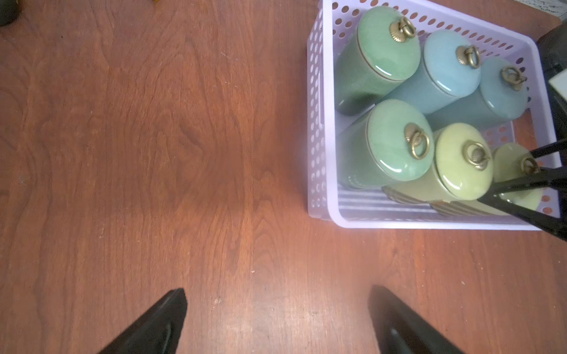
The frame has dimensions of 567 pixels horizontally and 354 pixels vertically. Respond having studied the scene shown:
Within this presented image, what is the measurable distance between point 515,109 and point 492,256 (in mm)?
217

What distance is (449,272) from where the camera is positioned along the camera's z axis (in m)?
0.292

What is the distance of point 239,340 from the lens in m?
0.211

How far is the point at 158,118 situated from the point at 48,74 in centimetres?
10.8

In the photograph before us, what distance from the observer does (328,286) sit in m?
0.244

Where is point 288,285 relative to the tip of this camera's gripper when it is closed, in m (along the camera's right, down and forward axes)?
(0.010, 0.064, 0.137)

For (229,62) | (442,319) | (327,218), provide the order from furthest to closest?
(442,319) > (229,62) > (327,218)

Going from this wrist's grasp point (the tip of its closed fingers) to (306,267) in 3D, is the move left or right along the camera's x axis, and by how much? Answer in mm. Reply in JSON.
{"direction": "right", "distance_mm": 32}

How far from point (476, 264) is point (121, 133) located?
51.2cm

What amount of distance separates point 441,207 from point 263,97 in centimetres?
27.4

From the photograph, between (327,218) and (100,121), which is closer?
(327,218)

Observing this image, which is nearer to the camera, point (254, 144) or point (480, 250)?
point (254, 144)

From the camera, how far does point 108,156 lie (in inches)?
8.09

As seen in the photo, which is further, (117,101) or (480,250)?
(480,250)

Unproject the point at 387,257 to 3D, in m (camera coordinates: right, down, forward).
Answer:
(0.147, 0.098, 0.270)

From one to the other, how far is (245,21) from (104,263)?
0.312 metres

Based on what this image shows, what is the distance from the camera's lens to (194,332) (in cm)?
20.2

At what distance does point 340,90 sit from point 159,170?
232 millimetres

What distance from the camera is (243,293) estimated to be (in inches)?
8.61

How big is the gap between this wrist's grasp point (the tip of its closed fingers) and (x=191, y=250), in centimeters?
15.1

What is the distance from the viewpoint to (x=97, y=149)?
204 millimetres

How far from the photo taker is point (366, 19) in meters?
0.205

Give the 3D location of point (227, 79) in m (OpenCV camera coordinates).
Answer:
(-0.066, -0.119, 0.249)

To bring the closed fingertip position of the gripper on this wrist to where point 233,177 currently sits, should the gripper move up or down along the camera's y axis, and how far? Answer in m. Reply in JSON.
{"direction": "up", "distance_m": 0.054}

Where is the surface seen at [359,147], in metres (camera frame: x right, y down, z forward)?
(0.081, -0.032, 0.202)

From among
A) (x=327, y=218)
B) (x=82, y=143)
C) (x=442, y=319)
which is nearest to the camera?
(x=327, y=218)

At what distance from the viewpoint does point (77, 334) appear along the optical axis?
17.9 centimetres
